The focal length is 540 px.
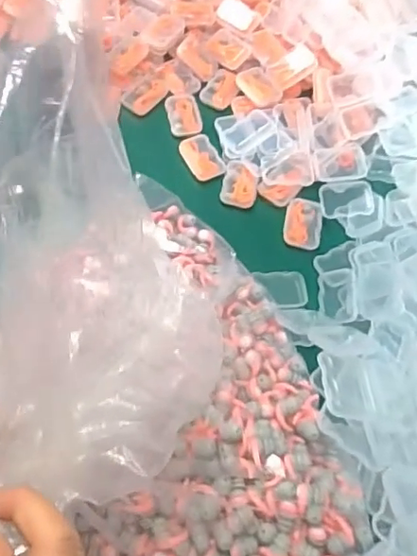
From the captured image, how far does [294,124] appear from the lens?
2.068 ft

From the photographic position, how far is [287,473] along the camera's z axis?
406 millimetres

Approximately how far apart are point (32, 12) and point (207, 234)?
37.4 centimetres

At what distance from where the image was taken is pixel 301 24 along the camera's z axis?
0.641 meters

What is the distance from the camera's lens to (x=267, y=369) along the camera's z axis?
470 mm

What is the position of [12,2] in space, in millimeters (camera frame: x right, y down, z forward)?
(-254, -358, 638)

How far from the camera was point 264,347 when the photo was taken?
1.544 feet

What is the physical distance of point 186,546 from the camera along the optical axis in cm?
38.6

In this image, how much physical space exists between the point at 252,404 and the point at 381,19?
49.4 centimetres

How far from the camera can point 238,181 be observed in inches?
23.38

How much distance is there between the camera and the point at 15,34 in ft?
2.040

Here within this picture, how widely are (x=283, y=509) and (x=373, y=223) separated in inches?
12.22

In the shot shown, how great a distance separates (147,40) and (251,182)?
0.229 metres

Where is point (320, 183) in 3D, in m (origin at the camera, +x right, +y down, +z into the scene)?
(0.116, -0.104, 0.592)

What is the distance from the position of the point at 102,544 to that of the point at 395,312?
30.7 cm

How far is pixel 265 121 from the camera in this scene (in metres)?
0.600

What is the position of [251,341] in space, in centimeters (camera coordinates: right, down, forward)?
(3.2, 5.1, 46.8)

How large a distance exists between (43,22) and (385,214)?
45.8cm
